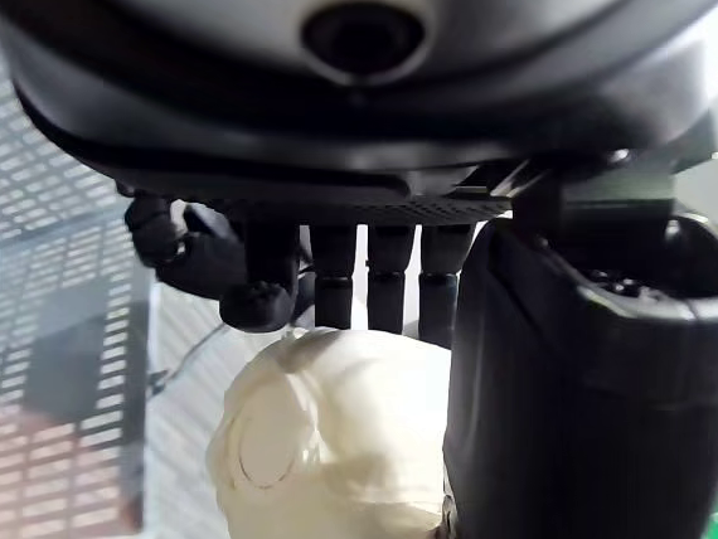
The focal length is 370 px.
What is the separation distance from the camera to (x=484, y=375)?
58 mm

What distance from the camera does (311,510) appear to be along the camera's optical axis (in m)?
0.09

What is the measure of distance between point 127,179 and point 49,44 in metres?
0.02

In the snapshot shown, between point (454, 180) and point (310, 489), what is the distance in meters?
0.08

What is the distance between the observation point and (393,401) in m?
0.10

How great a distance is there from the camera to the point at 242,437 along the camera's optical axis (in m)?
0.11

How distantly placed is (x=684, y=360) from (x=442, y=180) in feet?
0.13

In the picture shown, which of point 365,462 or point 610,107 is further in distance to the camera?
point 365,462

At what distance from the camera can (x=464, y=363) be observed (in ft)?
0.21

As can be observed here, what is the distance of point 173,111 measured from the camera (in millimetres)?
50

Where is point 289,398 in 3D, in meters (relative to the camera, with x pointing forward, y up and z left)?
(0.102, -0.036, 0.019)

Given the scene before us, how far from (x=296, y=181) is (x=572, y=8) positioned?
0.04 m

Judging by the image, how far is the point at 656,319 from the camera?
0.04m

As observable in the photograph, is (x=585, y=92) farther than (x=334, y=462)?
No

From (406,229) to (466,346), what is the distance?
0.09 metres

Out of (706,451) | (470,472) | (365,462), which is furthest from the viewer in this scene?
(365,462)

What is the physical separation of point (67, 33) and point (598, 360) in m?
0.07

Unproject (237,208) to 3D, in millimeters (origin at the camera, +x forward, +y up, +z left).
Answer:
(98, 15, 31)

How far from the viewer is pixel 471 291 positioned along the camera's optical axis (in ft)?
0.21

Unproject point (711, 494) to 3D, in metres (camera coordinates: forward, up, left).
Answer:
(0.041, -0.026, -0.041)

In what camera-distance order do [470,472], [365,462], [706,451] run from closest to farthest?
[706,451], [470,472], [365,462]

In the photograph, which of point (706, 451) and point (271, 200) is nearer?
point (706, 451)

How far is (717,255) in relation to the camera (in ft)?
0.15
